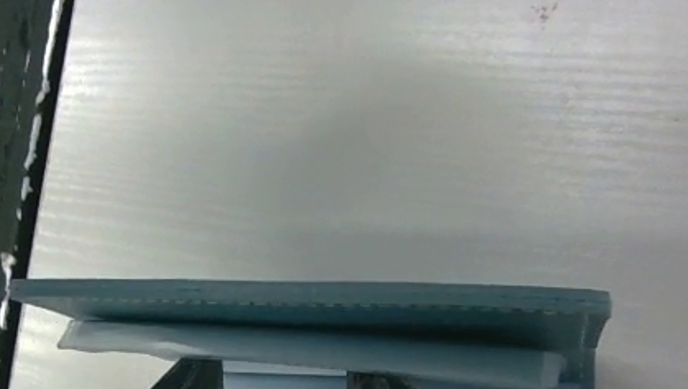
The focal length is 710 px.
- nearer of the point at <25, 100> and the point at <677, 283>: point at <677, 283>
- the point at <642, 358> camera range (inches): 6
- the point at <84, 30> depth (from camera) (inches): 9
